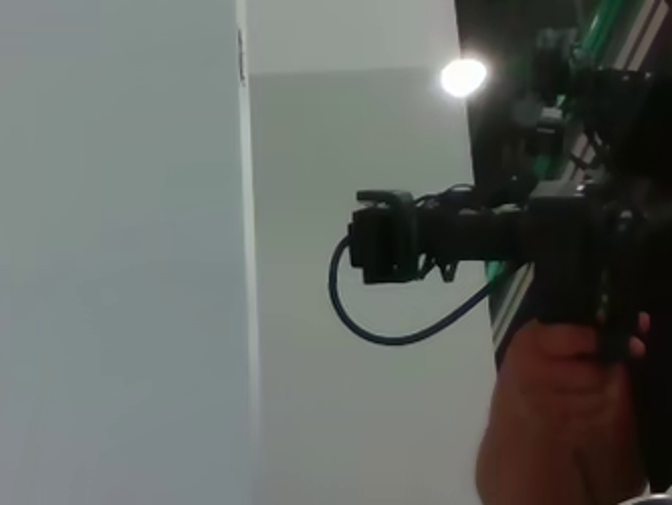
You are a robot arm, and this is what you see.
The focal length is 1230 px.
(1) Find the distance between the point at column 186, row 241 and the camera. Roughly is fine.
Solution: 33 in
(2) the point at column 289, row 318 or the point at column 107, row 324 nearer to camera
Solution: the point at column 107, row 324
(3) Please compare the point at column 132, row 487 and the point at column 281, row 190 and say which is nearer to the camera.
Solution: the point at column 132, row 487
(4) Depth-wise, which is further back, the point at column 418, row 99 or the point at column 85, row 475?
Solution: the point at column 418, row 99
